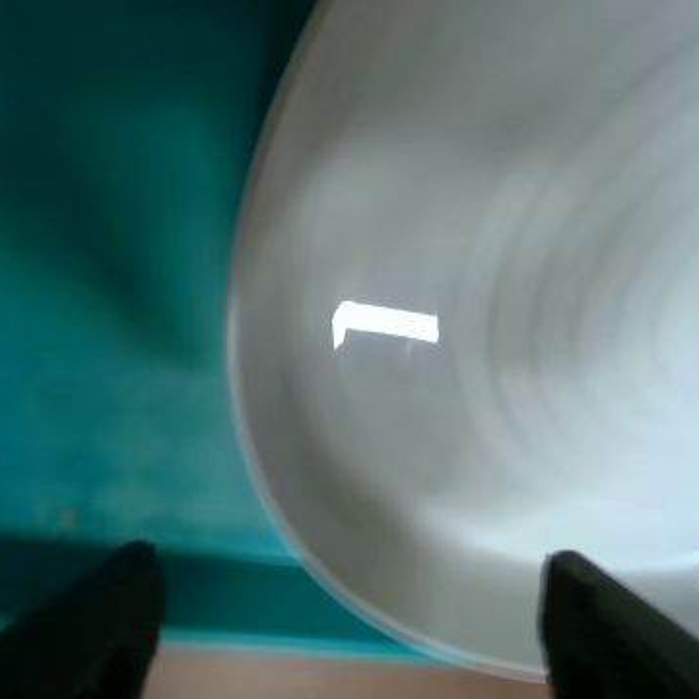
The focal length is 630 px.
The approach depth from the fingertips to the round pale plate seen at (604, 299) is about 27 millimeters.
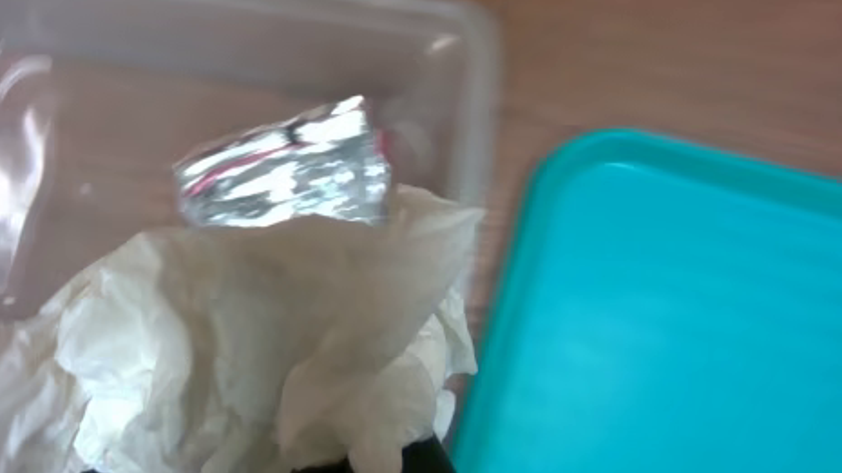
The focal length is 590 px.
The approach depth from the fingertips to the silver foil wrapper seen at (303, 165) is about 195 millimeters.
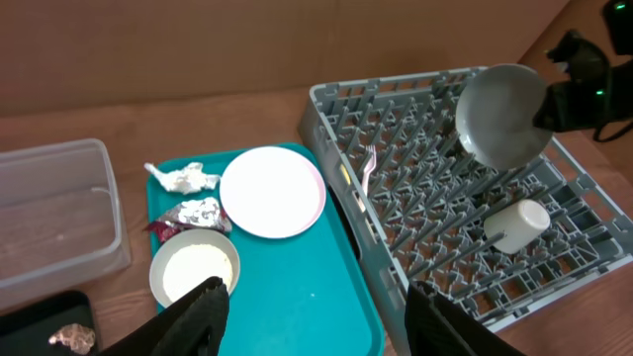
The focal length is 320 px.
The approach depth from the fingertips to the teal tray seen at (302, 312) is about 275 millimeters.
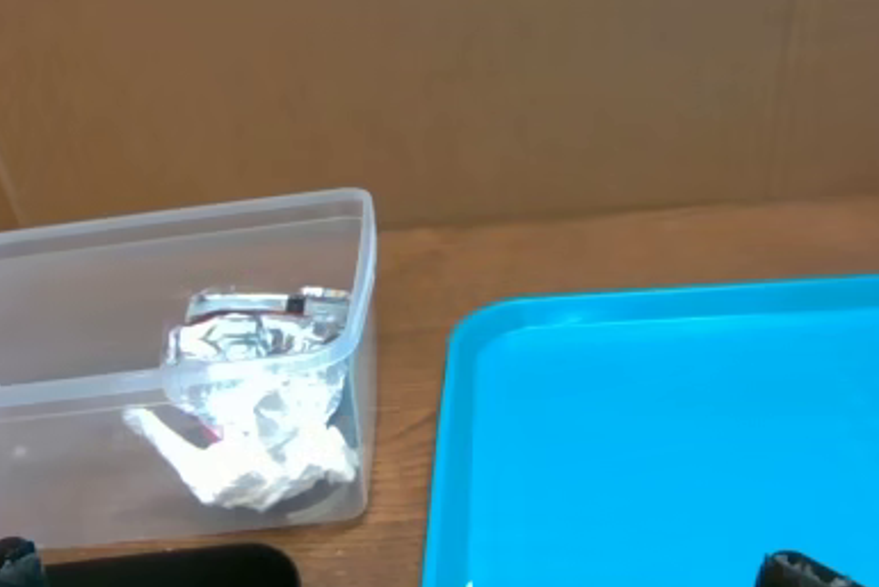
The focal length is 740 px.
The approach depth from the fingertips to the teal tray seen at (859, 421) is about 218 millimeters.
